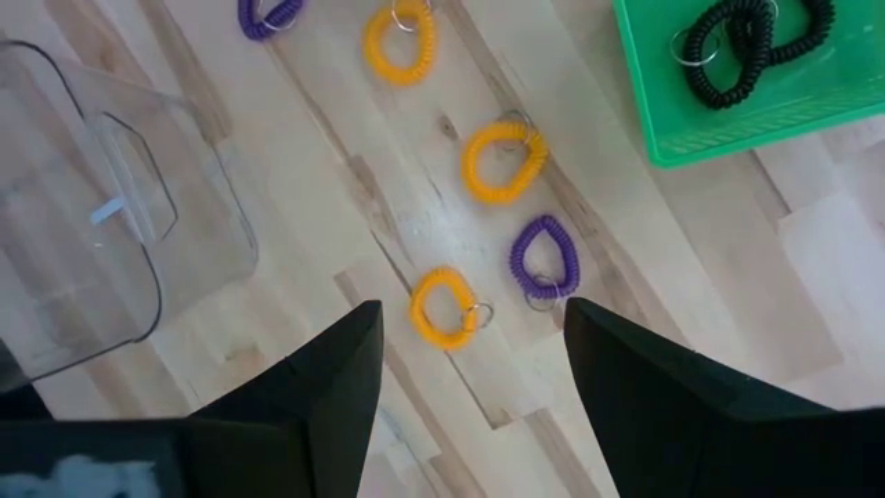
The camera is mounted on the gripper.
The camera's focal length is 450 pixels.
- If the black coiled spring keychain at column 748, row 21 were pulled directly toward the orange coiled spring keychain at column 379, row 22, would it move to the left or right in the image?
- Left
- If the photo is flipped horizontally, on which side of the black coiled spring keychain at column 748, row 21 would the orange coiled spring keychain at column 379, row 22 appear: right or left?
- Right
